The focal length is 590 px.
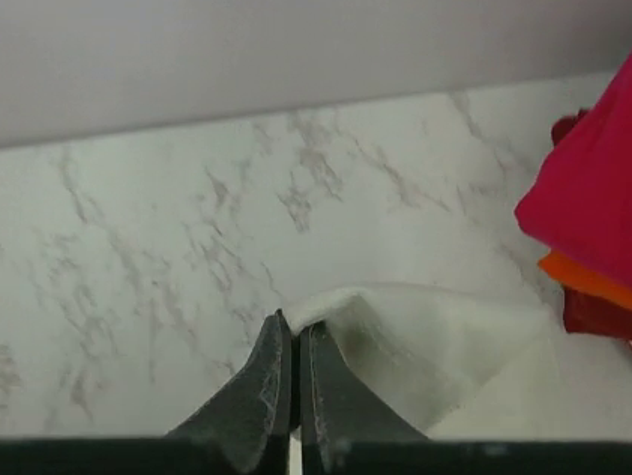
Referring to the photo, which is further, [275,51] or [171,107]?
[171,107]

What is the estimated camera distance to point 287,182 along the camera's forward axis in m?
0.595

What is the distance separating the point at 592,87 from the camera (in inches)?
23.48

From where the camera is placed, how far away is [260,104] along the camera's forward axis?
0.611m

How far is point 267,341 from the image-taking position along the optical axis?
12.4 cm

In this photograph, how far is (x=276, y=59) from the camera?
54.6cm

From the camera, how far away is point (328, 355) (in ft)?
0.376

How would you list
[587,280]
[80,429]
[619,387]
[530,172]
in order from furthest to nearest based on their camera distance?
[530,172]
[80,429]
[619,387]
[587,280]

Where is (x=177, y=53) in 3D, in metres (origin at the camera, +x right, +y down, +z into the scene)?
(-0.125, -0.166, 0.530)

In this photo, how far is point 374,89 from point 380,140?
5.3 centimetres

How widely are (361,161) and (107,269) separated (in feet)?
0.907

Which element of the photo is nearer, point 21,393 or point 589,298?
point 589,298

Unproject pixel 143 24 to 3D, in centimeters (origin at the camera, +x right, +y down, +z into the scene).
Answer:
(-14.5, -17.8, 49.2)

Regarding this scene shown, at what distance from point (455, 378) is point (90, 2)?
1.458 feet

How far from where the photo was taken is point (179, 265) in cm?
57.6

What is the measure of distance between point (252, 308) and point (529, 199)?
272 mm

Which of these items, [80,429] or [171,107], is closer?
[80,429]

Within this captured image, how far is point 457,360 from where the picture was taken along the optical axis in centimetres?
14.0

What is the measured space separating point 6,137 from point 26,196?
0.072 metres

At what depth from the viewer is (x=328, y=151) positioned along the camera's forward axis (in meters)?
0.602

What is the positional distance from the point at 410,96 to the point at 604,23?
187 millimetres

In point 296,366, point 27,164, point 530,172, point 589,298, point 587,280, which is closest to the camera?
point 296,366

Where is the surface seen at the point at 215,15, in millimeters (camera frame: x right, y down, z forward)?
(-84, -184, 489)
